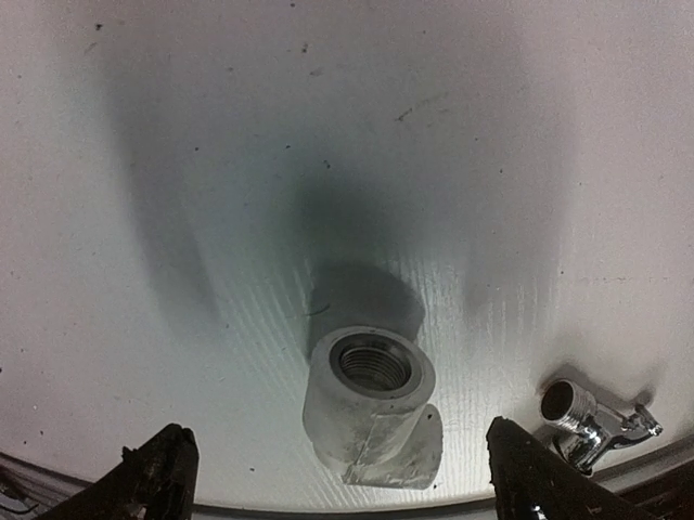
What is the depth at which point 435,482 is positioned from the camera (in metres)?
0.168

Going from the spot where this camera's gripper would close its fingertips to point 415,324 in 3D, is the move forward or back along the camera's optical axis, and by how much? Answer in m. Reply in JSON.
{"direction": "forward", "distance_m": 0.029}

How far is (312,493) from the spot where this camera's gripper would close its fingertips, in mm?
119

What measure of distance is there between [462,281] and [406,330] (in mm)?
26

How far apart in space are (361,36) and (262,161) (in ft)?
0.146

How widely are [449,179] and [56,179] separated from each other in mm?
137

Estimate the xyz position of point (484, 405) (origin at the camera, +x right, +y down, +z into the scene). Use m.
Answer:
(0.060, 0.060, 0.139)

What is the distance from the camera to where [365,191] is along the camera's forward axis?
0.104m

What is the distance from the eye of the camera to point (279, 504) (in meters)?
0.192

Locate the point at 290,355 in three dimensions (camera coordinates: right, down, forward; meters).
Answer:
(-0.018, 0.035, 0.134)

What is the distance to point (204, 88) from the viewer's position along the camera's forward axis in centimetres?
9.4

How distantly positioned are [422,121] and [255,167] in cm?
4.9

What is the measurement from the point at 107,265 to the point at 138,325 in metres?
0.028

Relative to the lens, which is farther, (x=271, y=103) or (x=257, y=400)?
(x=257, y=400)

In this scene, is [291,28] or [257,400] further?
[257,400]

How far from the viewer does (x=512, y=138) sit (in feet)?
0.305

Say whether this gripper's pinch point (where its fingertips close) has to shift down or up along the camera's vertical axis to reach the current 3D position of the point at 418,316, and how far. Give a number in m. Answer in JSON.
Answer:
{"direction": "up", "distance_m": 0.032}

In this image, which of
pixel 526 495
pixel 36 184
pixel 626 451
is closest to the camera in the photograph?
pixel 526 495

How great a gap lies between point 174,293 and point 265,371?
0.151 ft

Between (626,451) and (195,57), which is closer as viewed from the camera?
(195,57)

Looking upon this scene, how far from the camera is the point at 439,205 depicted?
0.342 feet

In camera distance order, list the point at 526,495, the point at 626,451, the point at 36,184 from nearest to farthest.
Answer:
the point at 526,495, the point at 36,184, the point at 626,451

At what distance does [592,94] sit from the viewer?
0.273ft

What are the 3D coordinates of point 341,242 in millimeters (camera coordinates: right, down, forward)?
(1, -6, 112)

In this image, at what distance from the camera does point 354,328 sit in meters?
0.116

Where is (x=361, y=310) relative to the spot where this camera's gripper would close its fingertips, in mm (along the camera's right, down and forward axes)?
(5, -35, 29)

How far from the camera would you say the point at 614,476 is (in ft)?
0.519
